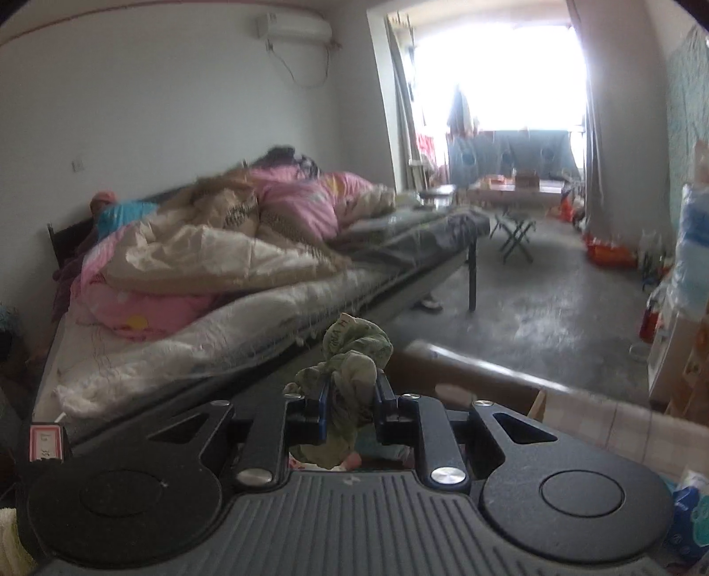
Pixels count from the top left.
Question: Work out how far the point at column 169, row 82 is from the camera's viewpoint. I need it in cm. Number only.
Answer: 180.9

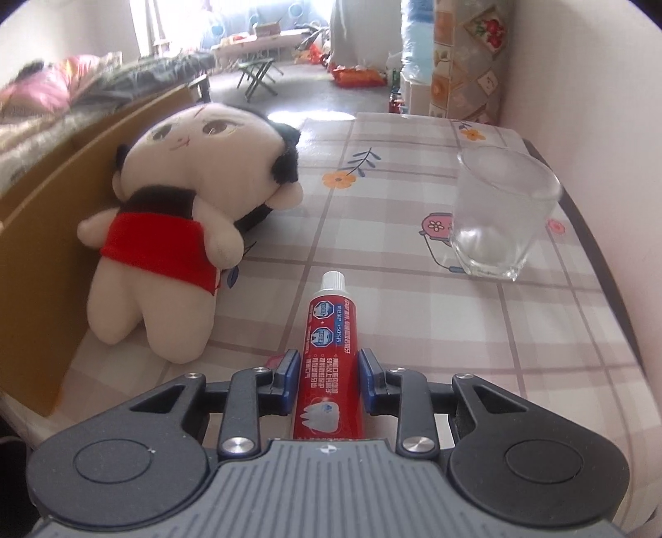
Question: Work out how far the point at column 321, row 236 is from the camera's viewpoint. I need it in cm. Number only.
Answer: 24.5

